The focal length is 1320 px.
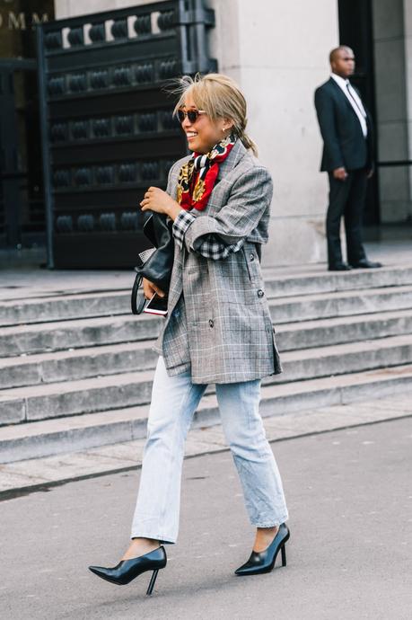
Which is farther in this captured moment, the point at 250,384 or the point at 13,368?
the point at 13,368

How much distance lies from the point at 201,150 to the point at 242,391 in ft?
2.98

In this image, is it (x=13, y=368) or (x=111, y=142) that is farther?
(x=111, y=142)

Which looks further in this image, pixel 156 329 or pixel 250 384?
pixel 156 329

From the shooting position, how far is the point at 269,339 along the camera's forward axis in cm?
495

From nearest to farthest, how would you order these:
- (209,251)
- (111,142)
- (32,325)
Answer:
(209,251)
(32,325)
(111,142)

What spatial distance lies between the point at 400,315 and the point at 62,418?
377cm

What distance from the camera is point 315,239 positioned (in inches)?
519

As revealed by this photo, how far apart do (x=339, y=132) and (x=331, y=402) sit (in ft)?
11.0

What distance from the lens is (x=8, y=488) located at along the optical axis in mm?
6730

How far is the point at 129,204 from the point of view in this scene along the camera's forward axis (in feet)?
41.8

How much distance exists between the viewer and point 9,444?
24.3 ft

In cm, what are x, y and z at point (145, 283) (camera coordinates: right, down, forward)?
(-23, -10, 497)

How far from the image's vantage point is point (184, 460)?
730cm

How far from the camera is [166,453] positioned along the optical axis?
482 cm

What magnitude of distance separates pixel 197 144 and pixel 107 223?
8.09 metres

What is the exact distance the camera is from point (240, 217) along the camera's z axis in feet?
15.7

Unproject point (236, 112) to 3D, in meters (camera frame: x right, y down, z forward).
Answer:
(0.11, -0.73, 4.89)

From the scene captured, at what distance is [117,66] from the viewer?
12633 mm

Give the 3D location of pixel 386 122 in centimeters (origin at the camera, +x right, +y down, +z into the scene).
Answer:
(273, -283, 2002)

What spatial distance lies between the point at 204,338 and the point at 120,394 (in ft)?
12.0

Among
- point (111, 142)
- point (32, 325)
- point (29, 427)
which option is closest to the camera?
point (29, 427)

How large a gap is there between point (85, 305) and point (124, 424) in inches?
78.0
